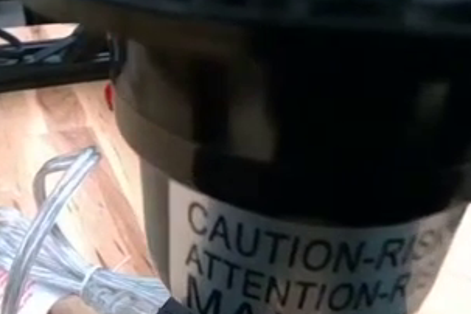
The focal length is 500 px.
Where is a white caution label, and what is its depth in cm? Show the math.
Pixel: (303, 288)
Edges: (170, 264), (432, 285)
Apparent size = √((432 - 170)² + (285 - 264)²) = 263 px
Real size ≈ 3.4 cm
Distance from the camera = focal length × real size / apparent size = 500 × 3.4 / 263 = 6.5 cm
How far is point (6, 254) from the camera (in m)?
0.255
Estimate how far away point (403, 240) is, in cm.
5.7
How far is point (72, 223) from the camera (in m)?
0.304
